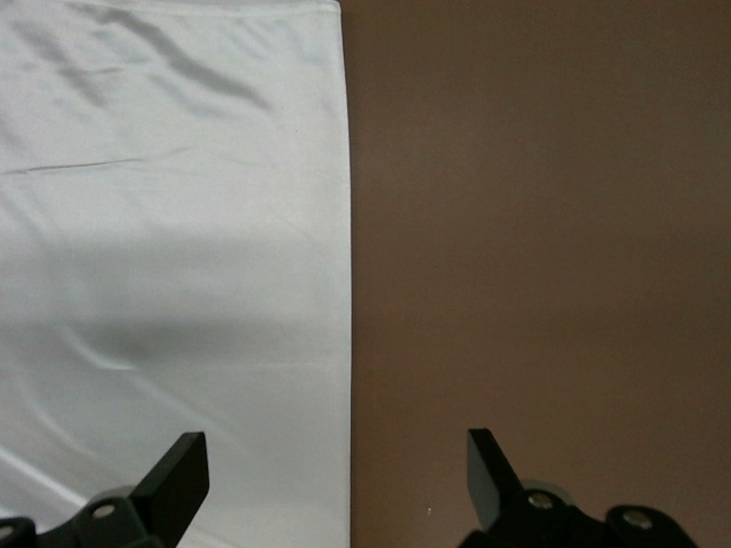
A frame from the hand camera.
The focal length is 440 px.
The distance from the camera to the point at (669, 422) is 52.0 cm.
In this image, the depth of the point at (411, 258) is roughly 44.9 cm.
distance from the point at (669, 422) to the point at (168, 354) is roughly 57.1 cm
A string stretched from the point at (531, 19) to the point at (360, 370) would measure 38.5 cm.
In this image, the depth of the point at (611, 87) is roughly 44.0 cm.
